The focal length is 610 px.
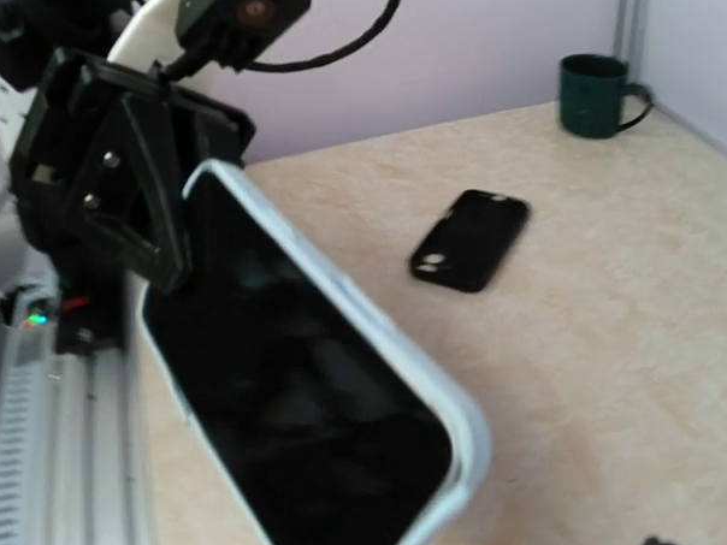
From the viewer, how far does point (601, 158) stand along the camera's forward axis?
2.318ft

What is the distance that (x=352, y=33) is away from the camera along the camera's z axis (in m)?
0.741

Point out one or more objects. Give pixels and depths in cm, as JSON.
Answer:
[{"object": "black glossy phone", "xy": [301, 401], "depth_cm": 15.7}]

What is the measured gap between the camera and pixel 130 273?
594mm

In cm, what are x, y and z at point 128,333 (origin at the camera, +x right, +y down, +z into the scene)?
(-21.1, 5.5, 52.9)

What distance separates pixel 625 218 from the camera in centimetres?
60.7

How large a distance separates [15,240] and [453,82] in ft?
1.984

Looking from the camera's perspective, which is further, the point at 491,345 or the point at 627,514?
the point at 491,345

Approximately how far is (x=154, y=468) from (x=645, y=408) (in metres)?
0.360

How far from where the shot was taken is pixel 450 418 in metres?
0.124

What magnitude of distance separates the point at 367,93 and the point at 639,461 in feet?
1.895

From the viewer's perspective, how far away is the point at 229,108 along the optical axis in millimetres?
277

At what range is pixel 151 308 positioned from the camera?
22.2 cm

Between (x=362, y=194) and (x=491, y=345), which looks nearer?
(x=491, y=345)

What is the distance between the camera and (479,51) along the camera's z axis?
0.810m

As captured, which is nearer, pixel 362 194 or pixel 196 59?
pixel 196 59

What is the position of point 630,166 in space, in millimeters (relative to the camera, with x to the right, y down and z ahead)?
(316, -125, 688)

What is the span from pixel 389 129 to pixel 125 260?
657 millimetres
